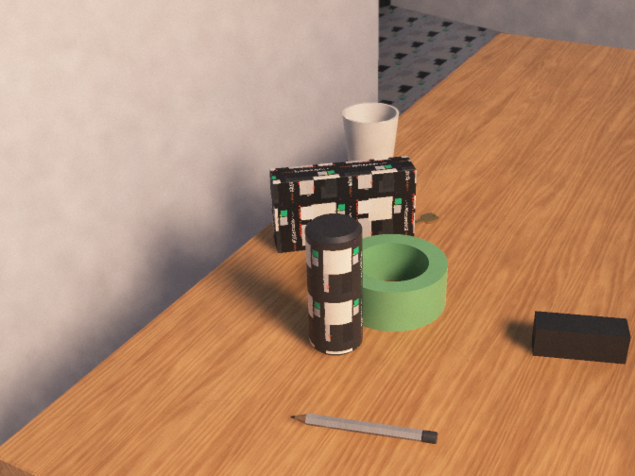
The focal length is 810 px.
From the look of it, the box near (343, 192) is 93.4 cm from the camera.
From where the picture was taken, the can near (334, 283) is about 74.4 cm away.
Of the spot at (351, 146) and the spot at (309, 416), the camera is farther from the spot at (351, 146).
Comparing how far the block near (580, 337) and the spot at (457, 263) are from the camera, the nearer is the block near (580, 337).
